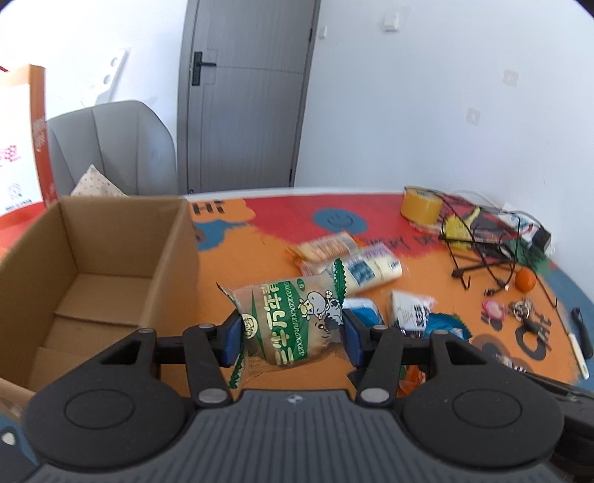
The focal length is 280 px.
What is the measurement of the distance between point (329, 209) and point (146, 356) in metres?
0.433

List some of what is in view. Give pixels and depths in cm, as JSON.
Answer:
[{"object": "open cardboard box", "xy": [93, 260], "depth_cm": 24.5}, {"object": "orange fruit", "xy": [525, 279], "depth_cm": 33.6}, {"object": "tape roll", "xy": [421, 206], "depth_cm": 47.2}, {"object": "grey chair", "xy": [111, 149], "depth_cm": 67.3}, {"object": "green-and-tan cow-print snack pack", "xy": [290, 316], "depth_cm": 13.0}]

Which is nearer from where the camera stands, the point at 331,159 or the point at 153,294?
the point at 153,294

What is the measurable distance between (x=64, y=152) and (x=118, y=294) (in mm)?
637

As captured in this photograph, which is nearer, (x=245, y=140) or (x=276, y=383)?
(x=276, y=383)

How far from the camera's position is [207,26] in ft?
3.992

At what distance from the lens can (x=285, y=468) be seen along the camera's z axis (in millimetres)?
38

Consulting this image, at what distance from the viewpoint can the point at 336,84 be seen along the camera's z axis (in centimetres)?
136.5

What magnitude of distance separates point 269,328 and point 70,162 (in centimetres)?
80.8

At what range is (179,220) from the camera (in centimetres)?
19.9

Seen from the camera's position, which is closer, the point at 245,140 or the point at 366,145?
the point at 366,145

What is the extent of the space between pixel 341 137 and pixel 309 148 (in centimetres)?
41.3

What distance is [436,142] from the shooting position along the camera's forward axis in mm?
837

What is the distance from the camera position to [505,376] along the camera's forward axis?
55 millimetres

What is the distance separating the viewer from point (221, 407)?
0.056m

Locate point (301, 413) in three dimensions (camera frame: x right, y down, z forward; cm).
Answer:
(0.2, 3.7, 5.4)

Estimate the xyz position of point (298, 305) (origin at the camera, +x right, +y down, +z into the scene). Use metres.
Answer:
(0.002, 0.028, 0.133)

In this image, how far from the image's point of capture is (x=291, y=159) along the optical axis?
77.70 inches
